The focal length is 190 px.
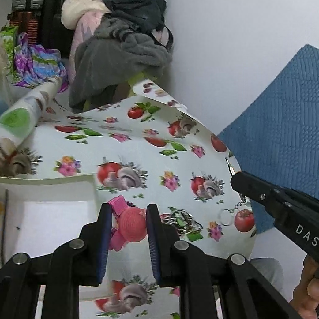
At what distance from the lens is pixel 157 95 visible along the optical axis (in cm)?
59.2

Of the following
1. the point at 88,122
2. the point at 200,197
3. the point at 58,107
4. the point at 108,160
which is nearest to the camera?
the point at 108,160

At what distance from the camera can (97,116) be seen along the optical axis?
2.374 ft

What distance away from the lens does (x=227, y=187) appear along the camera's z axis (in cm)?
53.2

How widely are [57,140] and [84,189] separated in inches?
6.70

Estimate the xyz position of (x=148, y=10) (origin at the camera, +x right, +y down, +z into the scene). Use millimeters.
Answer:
(-20, -730, 711)

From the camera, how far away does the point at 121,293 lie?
269 mm

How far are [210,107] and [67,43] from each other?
45.09 inches

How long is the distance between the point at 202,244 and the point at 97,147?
33.9 centimetres

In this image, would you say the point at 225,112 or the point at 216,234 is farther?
the point at 225,112

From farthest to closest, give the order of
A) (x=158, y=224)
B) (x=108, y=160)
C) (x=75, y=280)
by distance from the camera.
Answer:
1. (x=108, y=160)
2. (x=158, y=224)
3. (x=75, y=280)

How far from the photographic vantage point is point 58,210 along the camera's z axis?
30.6 centimetres

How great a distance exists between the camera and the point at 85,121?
63.1 centimetres

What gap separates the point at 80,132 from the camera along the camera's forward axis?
1.418 feet

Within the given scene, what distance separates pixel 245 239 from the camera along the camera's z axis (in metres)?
0.432

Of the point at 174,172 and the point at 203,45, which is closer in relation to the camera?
the point at 174,172

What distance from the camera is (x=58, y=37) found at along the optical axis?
1.038 m

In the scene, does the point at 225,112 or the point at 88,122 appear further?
the point at 225,112

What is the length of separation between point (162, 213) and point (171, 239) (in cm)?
33.0

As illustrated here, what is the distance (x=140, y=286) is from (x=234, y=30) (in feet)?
2.779

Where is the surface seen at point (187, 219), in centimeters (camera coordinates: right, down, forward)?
(6.9, 14.0, 42.5)

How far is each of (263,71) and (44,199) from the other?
69.2 centimetres

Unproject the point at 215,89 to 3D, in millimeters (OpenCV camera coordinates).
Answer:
(235, -281, 710)
